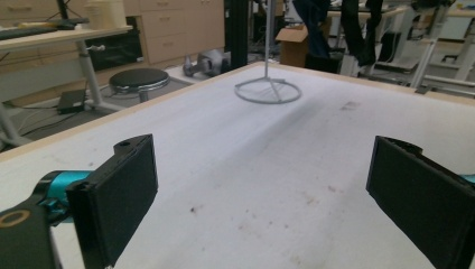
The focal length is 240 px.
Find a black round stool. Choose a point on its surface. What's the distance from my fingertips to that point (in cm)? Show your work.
Where the fingertips would meet: at (258, 150), depth ≈ 11.4 cm
Black round stool: at (140, 81), depth ≈ 127.4 cm
Forward = object depth - fingertip depth = 127.4 - 11.4 = 116.0 cm
Right of the fingertips ≈ -51.9 cm
Down from the fingertips ≈ -28.7 cm
Distance = sqrt(forward^2 + right^2 + down^2) = sqrt(116.0^2 + (-51.9)^2 + (-28.7)^2) = 130.3 cm
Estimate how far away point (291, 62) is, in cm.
227.1
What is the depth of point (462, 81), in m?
2.41
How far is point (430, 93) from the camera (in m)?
0.56
